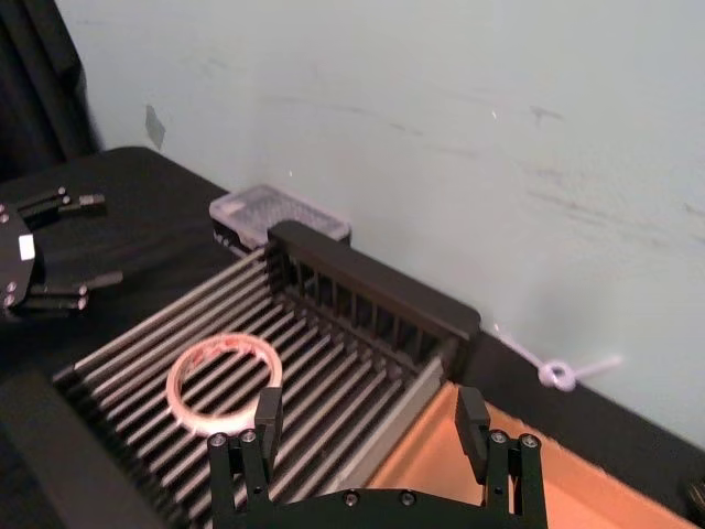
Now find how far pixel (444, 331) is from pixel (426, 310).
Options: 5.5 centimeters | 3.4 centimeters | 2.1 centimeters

2.1 centimeters

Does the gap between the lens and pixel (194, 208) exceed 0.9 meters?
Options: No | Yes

No

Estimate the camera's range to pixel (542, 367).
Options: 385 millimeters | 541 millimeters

385 millimeters

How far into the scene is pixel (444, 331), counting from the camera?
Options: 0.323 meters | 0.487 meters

0.323 meters

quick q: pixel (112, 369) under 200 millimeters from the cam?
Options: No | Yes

No

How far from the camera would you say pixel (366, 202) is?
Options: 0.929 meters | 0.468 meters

0.468 meters

